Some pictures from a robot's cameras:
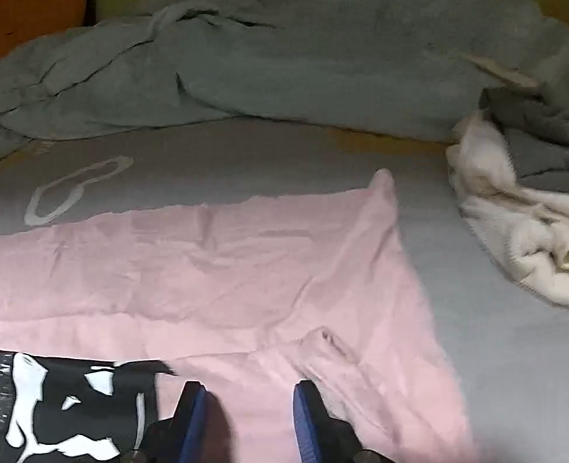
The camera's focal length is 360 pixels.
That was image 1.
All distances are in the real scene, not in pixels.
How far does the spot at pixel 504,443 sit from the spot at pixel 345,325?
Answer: 85 mm
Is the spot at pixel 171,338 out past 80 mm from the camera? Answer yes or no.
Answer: Yes
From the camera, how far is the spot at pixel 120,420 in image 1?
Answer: 107 mm
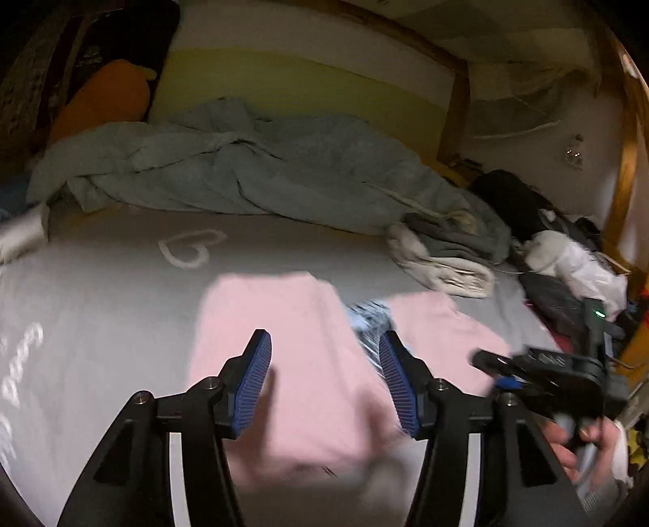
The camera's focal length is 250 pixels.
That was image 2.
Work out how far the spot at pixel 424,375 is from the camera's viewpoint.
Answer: 78 mm
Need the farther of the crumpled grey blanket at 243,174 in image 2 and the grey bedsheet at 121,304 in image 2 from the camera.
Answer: The crumpled grey blanket
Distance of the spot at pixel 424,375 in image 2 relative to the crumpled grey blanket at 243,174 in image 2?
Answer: 562 mm
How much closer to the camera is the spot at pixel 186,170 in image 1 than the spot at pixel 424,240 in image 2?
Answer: 114 mm
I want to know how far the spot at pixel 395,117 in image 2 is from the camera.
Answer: 1041 mm
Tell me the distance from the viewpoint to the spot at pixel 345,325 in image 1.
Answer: 146 mm
